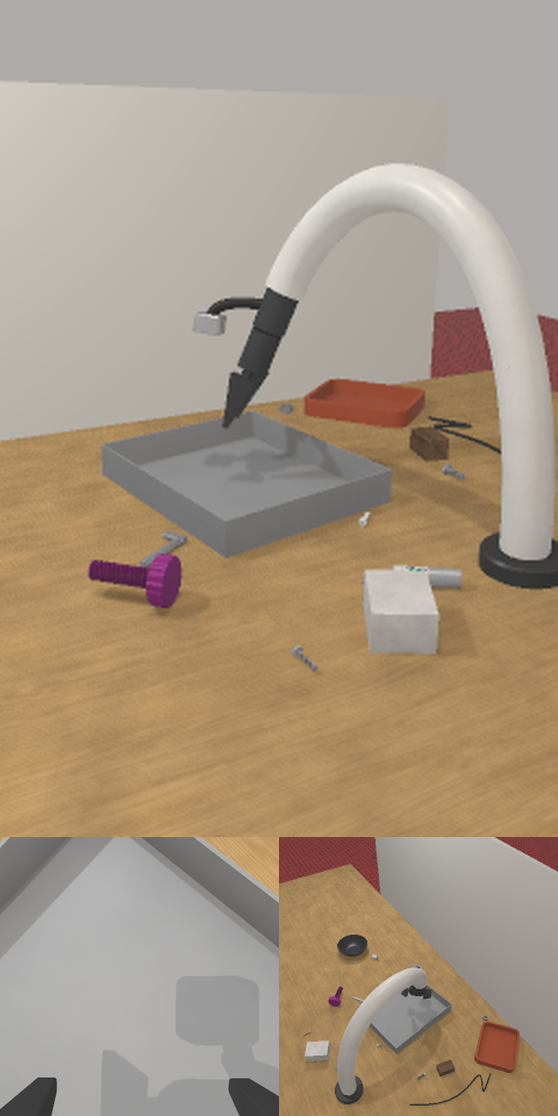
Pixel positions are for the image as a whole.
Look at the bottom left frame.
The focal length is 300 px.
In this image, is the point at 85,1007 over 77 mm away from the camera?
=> Yes.
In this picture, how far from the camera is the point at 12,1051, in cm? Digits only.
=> 17.9
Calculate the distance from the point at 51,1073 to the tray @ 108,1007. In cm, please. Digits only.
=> 5.3
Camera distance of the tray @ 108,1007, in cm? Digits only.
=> 17.9
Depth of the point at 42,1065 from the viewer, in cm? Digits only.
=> 17.7
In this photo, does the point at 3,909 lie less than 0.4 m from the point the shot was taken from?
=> Yes.
